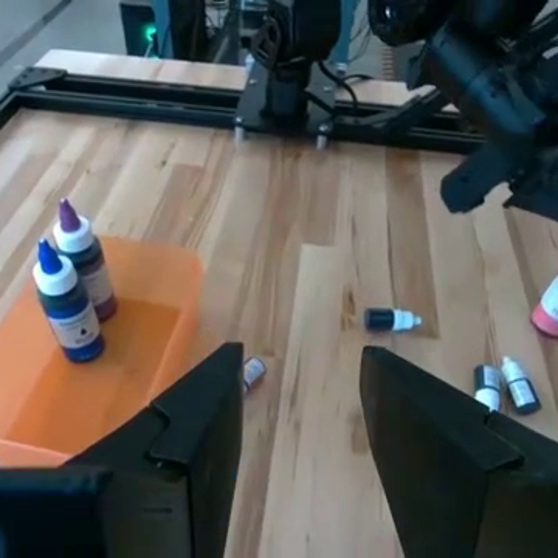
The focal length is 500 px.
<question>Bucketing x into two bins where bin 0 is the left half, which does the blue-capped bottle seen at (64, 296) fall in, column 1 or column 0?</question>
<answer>column 0</answer>
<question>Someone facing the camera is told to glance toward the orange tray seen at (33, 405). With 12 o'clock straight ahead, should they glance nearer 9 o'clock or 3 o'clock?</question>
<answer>3 o'clock</answer>
